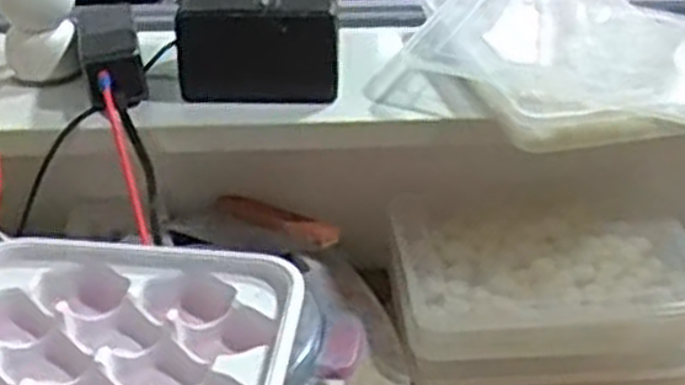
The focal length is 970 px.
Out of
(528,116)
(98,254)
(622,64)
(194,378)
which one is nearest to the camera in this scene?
(194,378)

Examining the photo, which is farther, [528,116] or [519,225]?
[519,225]

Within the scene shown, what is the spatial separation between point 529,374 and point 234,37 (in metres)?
0.426

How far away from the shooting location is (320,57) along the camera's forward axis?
0.878m

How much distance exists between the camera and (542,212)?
3.241 feet

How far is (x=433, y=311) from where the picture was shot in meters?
0.906

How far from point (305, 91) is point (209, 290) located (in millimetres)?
326

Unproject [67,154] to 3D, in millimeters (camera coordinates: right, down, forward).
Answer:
(-255, -35, 898)

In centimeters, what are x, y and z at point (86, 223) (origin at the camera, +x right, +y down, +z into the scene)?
(-26.6, 3.2, 101.1)

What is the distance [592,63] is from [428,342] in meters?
0.318

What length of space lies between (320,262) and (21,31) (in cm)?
36.0

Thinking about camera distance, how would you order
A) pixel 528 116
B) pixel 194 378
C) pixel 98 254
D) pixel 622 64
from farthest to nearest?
pixel 622 64
pixel 528 116
pixel 98 254
pixel 194 378

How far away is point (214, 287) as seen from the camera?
2.042ft

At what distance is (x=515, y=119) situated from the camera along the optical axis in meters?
0.839

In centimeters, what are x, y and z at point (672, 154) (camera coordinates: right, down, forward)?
(34.0, -3.9, 99.3)

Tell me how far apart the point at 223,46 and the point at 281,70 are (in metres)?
0.057

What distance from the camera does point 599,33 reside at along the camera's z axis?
98.6cm

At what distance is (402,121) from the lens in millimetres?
882

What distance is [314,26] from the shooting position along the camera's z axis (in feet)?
2.804

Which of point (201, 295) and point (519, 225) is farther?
point (519, 225)

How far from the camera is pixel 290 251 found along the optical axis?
97.1cm

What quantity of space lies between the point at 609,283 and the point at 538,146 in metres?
0.172
